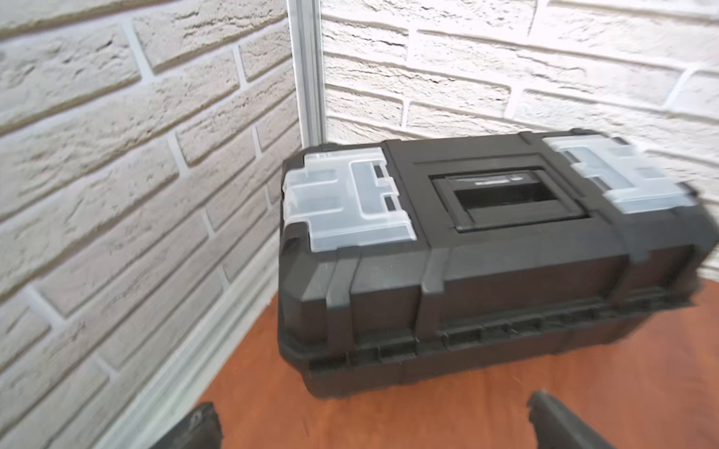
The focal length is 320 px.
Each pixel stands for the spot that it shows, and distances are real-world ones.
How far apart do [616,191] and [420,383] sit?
270 mm

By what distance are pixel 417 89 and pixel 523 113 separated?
15.1 centimetres

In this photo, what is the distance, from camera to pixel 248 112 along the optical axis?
0.41 metres

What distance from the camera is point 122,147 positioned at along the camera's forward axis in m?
0.28

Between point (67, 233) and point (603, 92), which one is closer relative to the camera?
point (67, 233)

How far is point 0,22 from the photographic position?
7.87 inches

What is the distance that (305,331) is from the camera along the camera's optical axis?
247 mm

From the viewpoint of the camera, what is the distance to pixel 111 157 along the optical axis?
0.904ft

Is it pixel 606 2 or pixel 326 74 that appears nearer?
pixel 606 2

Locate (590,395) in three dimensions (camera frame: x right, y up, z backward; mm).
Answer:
(254, -176, -339)

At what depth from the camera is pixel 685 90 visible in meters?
0.35

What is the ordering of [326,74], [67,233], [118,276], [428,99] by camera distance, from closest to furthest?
[67,233], [118,276], [428,99], [326,74]

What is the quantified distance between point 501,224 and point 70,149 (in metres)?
0.33

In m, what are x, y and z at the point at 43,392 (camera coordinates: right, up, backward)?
(-0.253, -0.127, -0.277)

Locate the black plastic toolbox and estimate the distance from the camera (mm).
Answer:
(474, 278), 245 mm

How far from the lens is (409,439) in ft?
1.03

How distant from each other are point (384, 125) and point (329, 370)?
36.9 centimetres

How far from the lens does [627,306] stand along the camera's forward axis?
0.958 ft
